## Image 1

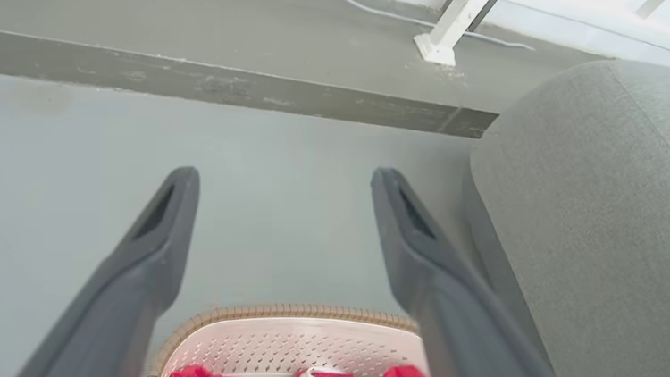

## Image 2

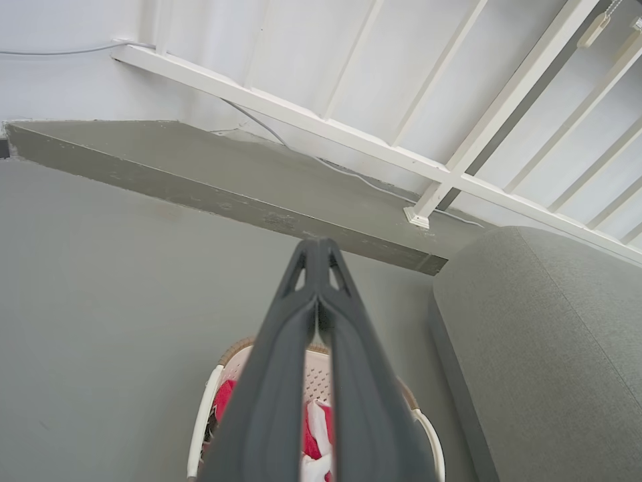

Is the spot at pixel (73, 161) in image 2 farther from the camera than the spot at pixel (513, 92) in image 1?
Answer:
No.
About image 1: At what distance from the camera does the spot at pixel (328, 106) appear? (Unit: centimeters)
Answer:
72.0
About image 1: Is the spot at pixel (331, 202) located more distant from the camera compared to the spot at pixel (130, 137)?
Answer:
Yes.
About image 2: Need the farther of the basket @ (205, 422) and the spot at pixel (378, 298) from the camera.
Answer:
spot at pixel (378, 298)
